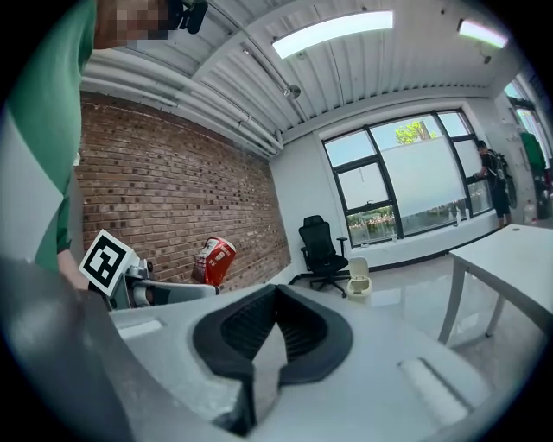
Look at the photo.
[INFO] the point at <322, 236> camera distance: 203.6 centimeters
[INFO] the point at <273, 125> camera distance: 211.1 centimeters
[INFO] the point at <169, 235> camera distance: 86.4 centimeters
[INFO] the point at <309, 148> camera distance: 223.5 centimeters
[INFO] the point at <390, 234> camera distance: 192.4 centimeters
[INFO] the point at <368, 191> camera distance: 206.8 centimeters
